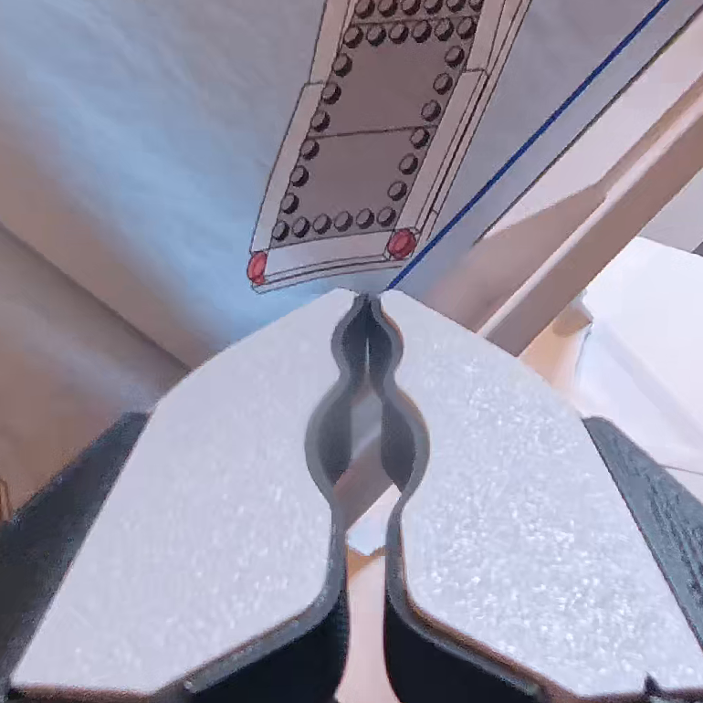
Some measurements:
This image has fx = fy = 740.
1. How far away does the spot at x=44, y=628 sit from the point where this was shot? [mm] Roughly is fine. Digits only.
70
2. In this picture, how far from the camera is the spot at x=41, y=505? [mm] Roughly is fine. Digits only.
83
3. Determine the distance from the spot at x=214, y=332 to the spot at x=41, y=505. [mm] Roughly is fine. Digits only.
49
